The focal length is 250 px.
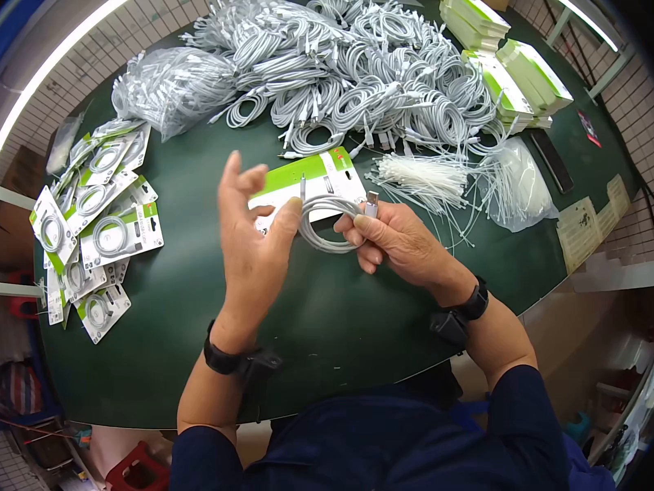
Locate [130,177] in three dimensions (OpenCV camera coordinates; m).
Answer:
(-0.389, -0.144, 0.381)

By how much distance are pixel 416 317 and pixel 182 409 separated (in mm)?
388

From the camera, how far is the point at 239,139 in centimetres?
44.1

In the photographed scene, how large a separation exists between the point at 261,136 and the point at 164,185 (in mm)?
229

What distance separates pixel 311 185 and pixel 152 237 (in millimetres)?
315

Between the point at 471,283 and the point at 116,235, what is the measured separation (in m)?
0.577

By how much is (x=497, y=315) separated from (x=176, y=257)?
1.755 feet

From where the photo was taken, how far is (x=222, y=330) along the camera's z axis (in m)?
0.239

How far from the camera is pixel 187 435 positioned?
22.6cm

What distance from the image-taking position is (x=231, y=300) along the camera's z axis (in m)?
0.233

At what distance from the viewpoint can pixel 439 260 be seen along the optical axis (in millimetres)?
265

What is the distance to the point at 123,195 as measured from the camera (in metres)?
0.405

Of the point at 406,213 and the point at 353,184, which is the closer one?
the point at 406,213

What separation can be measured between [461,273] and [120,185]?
1.955ft

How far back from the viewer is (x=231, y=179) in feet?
0.789

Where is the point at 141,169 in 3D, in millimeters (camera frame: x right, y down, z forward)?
(-413, -178, 440)

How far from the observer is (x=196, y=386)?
25.1 centimetres

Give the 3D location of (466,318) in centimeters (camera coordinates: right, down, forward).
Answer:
(18.8, 9.3, 28.9)

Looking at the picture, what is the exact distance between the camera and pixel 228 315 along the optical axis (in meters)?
0.237
